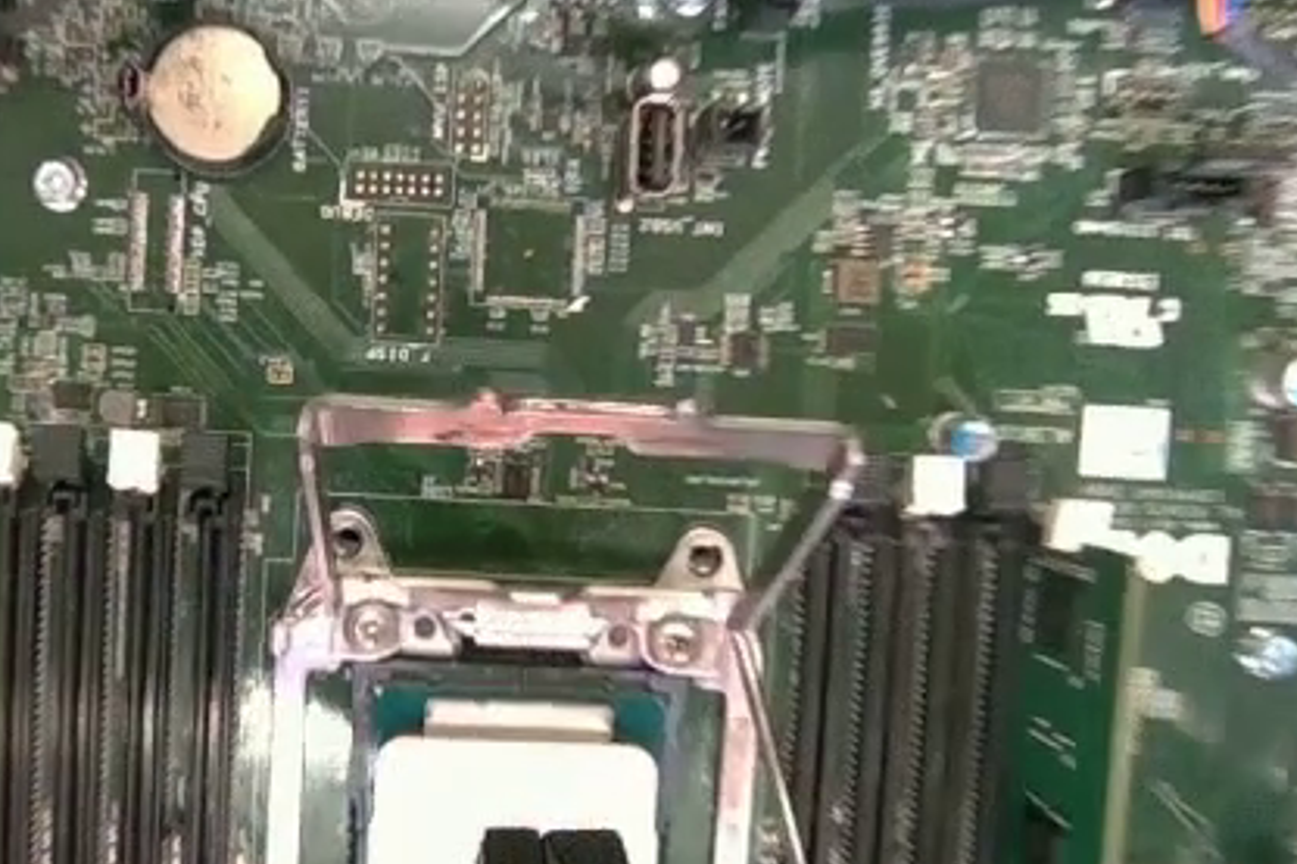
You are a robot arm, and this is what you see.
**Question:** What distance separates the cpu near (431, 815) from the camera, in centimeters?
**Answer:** I'd say 18.9 centimeters.

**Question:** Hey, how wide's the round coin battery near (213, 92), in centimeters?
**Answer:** That'd be about 2.1 centimeters.

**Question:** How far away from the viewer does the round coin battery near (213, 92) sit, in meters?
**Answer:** Depth: 0.185 meters.

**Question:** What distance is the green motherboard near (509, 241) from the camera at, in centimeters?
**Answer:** Roughly 19.4 centimeters from the viewpoint.

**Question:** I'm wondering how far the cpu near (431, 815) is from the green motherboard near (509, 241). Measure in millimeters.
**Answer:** That's roughly 89 millimeters.

